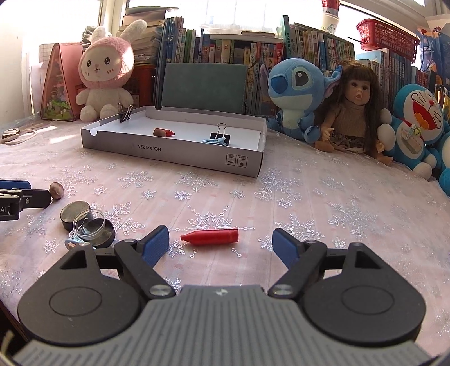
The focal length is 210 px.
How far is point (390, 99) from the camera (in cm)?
43.9
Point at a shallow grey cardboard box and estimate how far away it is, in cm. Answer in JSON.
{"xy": [219, 158], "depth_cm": 26.2}
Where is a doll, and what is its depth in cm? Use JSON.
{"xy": [349, 126], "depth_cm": 41.2}
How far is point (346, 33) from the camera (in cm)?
49.3
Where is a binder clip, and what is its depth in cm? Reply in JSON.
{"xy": [124, 113], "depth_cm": 40.1}
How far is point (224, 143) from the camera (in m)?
0.335
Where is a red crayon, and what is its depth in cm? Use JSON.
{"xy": [228, 235], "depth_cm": 16.1}
